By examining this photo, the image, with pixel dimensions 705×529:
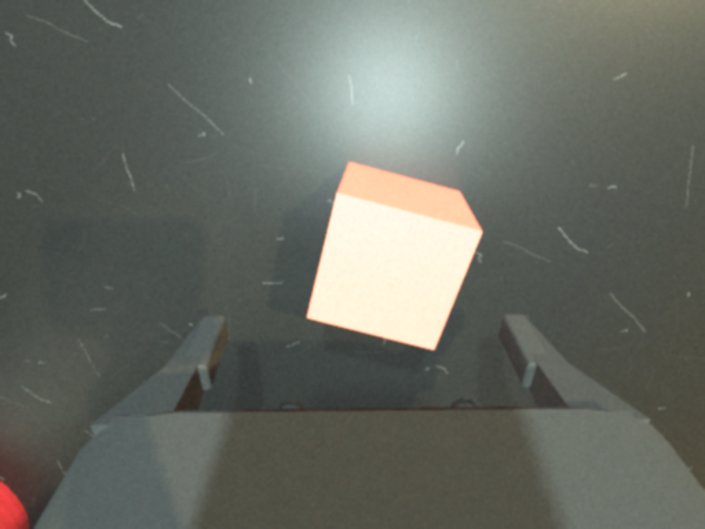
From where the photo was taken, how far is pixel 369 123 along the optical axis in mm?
138

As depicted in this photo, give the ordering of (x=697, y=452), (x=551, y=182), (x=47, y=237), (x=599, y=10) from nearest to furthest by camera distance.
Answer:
(x=599, y=10) < (x=551, y=182) < (x=47, y=237) < (x=697, y=452)

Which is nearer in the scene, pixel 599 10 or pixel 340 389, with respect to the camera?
pixel 599 10

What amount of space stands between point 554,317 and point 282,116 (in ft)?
0.399

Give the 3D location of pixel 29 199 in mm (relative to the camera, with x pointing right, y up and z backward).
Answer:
(-118, 24, -158)

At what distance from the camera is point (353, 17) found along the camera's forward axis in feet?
0.413

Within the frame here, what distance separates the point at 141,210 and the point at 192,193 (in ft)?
0.069

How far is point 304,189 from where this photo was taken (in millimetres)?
149

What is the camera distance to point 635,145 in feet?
0.442

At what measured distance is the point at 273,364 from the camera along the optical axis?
0.181 m

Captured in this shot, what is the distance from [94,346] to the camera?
0.184 metres

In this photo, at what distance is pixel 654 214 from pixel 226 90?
0.146 metres

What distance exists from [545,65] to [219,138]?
10.4 centimetres

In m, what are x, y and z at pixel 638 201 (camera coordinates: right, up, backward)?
(0.094, 0.021, -0.142)

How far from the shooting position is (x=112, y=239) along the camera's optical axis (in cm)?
16.2

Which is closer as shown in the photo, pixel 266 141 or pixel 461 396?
pixel 266 141

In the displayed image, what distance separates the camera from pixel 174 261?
164mm
